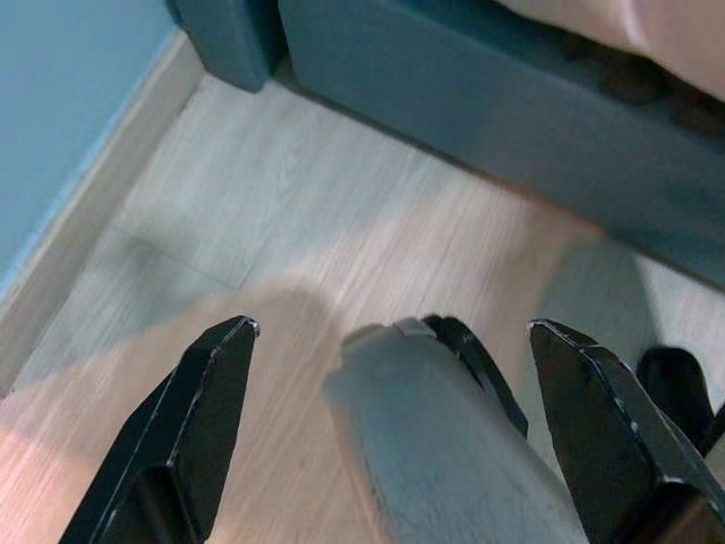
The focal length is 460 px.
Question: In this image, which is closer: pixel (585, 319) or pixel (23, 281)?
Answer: Pixel (23, 281) sits closer.

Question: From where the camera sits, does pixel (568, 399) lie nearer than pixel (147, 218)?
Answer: Yes

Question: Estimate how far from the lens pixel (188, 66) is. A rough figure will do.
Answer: 571 mm from the camera.

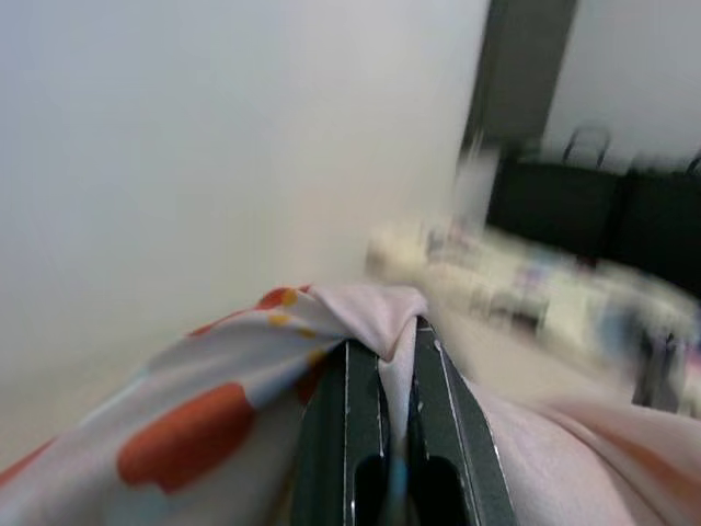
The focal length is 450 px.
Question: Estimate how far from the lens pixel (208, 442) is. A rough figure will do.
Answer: 91 mm from the camera.

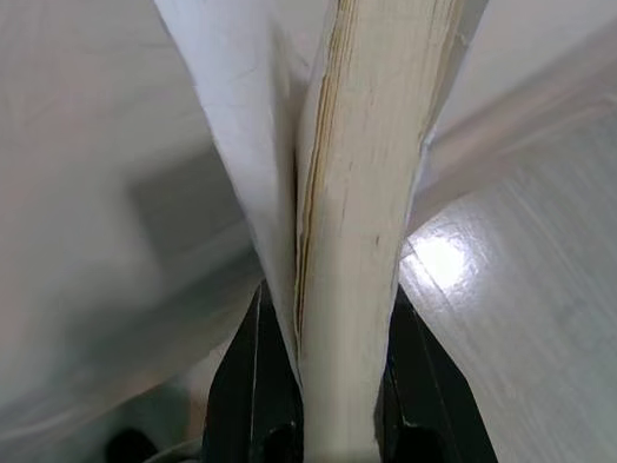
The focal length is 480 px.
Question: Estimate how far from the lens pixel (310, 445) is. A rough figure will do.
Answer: 69 mm from the camera.

